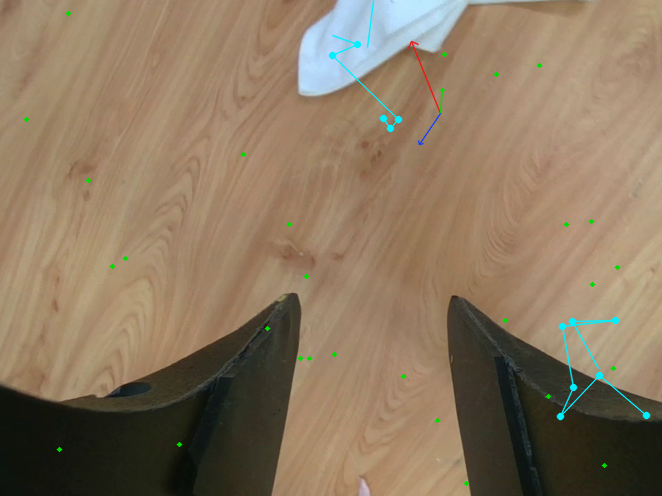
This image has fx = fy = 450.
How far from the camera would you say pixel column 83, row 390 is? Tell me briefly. I'd estimate 38.7 cm.
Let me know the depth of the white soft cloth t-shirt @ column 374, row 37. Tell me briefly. About 26.2 cm.
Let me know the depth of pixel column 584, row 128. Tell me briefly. I'd estimate 26.2 cm.
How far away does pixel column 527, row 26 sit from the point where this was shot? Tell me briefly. 26.4 cm.
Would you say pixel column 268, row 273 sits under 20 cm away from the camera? No
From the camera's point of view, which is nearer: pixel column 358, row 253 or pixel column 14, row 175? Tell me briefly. Pixel column 358, row 253 is nearer the lens.
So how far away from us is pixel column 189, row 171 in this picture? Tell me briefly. It's roughly 33.7 cm from the lens.
